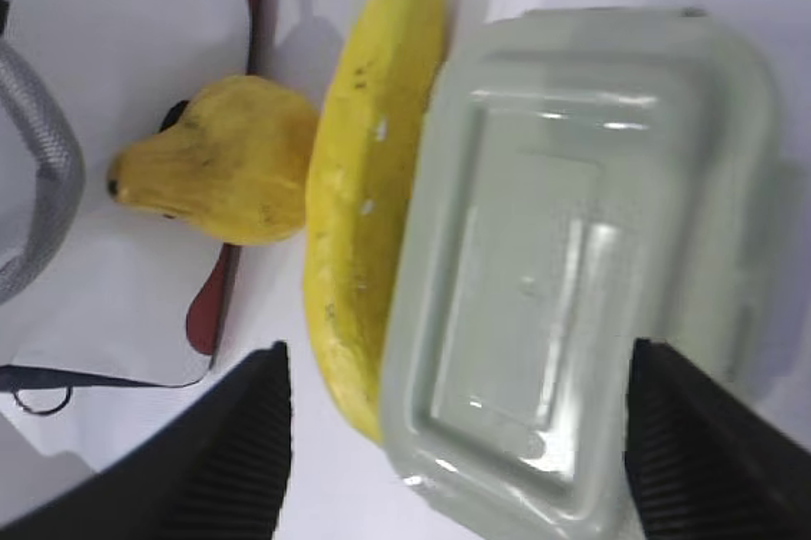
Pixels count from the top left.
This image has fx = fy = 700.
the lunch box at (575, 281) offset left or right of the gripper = Right 0.031 m.
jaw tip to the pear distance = 0.194 m.
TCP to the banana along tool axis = 0.152 m.
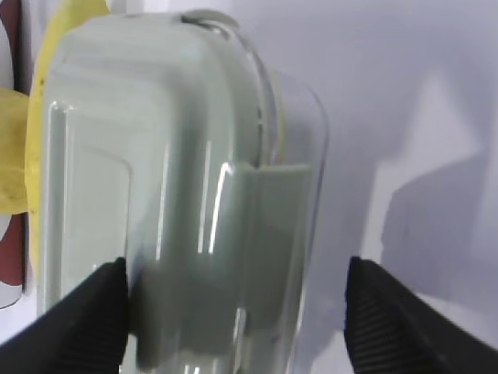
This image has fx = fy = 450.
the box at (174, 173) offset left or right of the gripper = Left 0.013 m.
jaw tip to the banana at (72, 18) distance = 0.152 m.
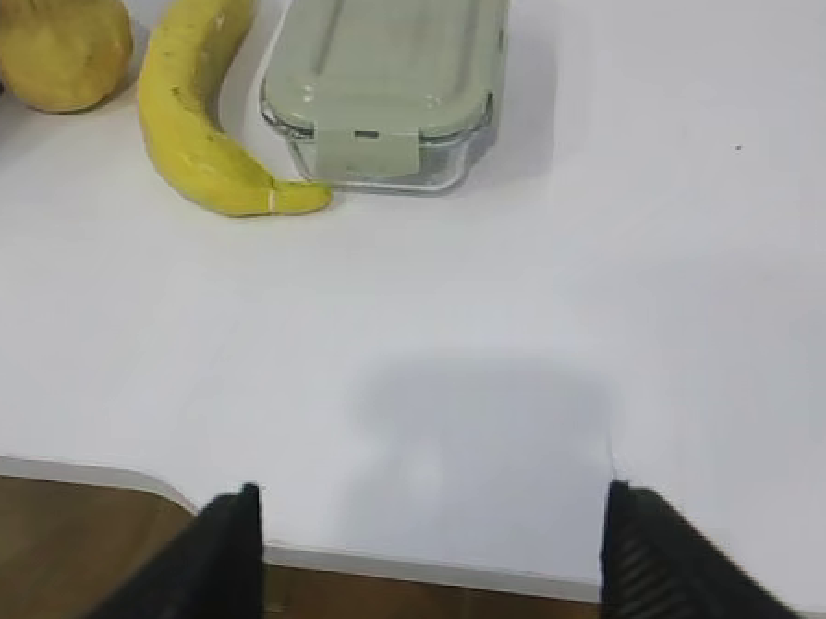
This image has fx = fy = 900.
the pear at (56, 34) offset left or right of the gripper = Left 0.174 m.
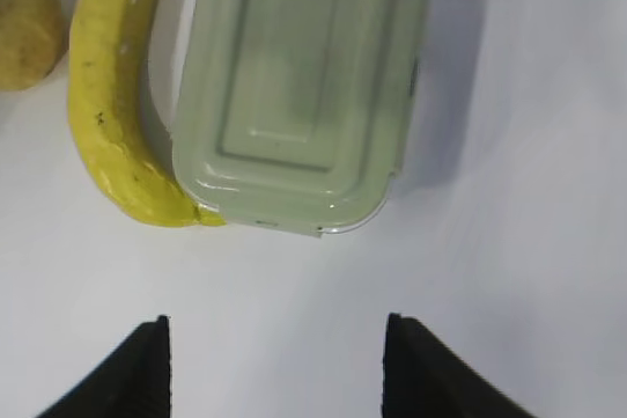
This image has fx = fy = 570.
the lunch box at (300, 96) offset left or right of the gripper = Right 0.015 m.
